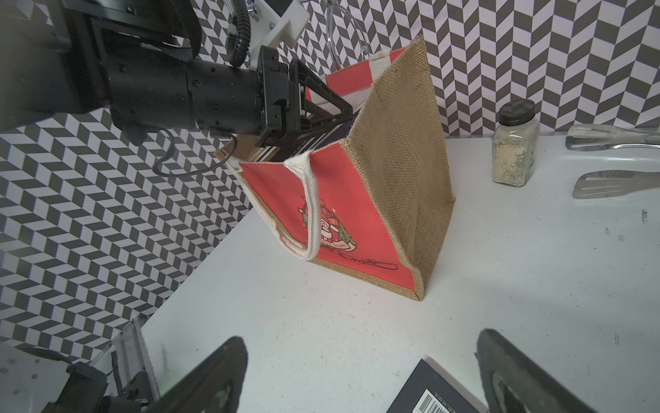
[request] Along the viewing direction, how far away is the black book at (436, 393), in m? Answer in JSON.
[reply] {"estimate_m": 0.244}
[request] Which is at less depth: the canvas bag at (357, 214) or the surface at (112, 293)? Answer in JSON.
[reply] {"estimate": "canvas bag at (357, 214)"}
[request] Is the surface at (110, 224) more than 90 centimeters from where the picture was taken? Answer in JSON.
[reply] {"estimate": false}
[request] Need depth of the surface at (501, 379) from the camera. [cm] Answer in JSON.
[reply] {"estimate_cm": 7.3}
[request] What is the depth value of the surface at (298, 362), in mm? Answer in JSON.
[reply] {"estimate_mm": 329}
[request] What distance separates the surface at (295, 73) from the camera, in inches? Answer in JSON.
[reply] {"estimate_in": 9.1}
